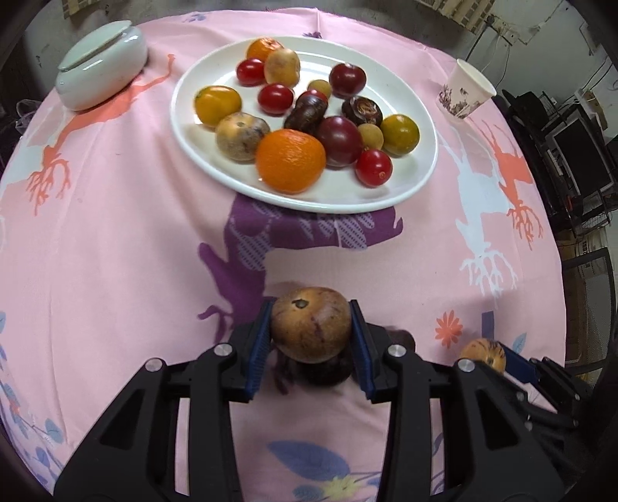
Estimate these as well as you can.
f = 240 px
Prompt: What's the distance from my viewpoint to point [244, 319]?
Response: That's 0.14 metres.

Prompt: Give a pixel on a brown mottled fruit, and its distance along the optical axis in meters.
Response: [311, 324], 0.10 metres

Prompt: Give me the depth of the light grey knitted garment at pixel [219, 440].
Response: I don't see a light grey knitted garment.

